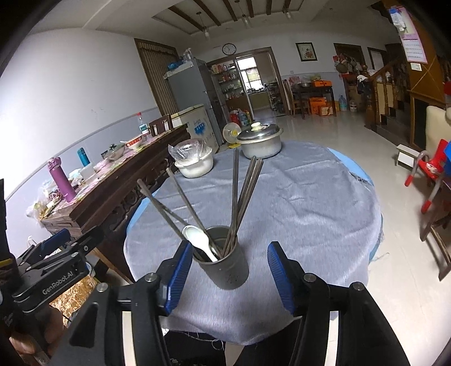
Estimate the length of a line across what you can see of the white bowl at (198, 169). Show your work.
Real span ≈ 15.3 cm
Edges: (180, 171), (213, 161)
Span in pixels = √((213 - 180)² + (171 - 161)²) = 34 px
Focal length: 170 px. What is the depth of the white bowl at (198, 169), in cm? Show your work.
Depth = focal length · real span / span in pixels = 170 · 15.3 / 34 = 76.5 cm
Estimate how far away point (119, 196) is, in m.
0.59
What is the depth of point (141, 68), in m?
1.90
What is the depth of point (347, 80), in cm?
306.7
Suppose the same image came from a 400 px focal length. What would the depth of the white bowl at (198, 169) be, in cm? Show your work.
Depth = focal length · real span / span in pixels = 400 · 15.3 / 34 = 180.0 cm
